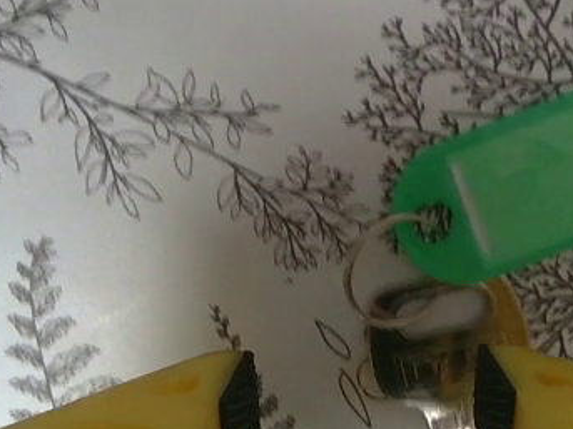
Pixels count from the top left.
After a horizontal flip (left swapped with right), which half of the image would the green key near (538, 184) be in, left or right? left
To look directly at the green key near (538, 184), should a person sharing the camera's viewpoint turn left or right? right
